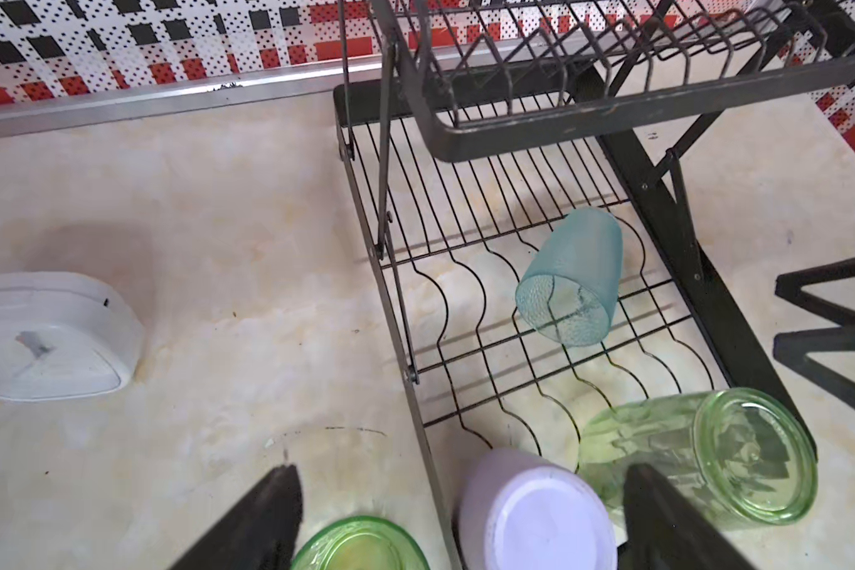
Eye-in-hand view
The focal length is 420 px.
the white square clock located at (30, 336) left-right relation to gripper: Left
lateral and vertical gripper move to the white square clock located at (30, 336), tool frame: 25.9 cm to the left, then 7.1 cm down
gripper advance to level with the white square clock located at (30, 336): 14.9 cm
